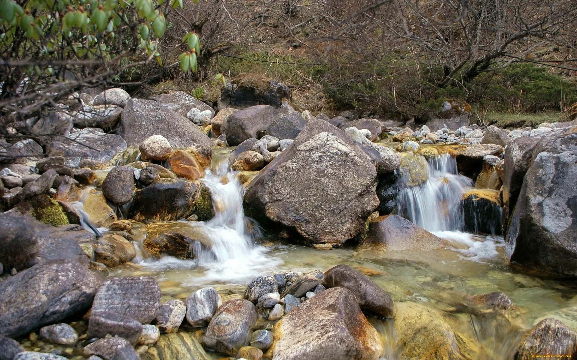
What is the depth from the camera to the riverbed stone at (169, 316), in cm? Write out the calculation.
Edges: (171, 300), (170, 332)
True size across the line of sight ~ 24.2 cm
Size in pixels = sqrt((171 - 170)**2 + (332 - 300)**2) = 32 px
Focal length ~ 430 px
Depth = focal length * true size / size in pixels = 430 * 24.2 / 32 = 325.2 cm
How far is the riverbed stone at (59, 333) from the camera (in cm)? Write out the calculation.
Edges: (39, 335), (78, 335)
True size across the line of sight ~ 25.1 cm
Size in pixels = 78 - 39 = 39 px
Depth = focal length * true size / size in pixels = 430 * 25.1 / 39 = 276.7 cm
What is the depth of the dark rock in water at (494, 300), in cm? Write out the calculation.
Edges: (472, 297), (511, 305)
True size across the line of sight ~ 33.1 cm
Size in pixels = sqrt((511 - 472)**2 + (305 - 297)**2) = 40 px
Depth = focal length * true size / size in pixels = 430 * 33.1 / 40 = 355.8 cm
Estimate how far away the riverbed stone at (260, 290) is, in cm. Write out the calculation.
Edges: (244, 297), (276, 280)
True size across the line of sight ~ 30.1 cm
Size in pixels = sqrt((276 - 244)**2 + (297 - 280)**2) = 36 px
Depth = focal length * true size / size in pixels = 430 * 30.1 / 36 = 359.5 cm
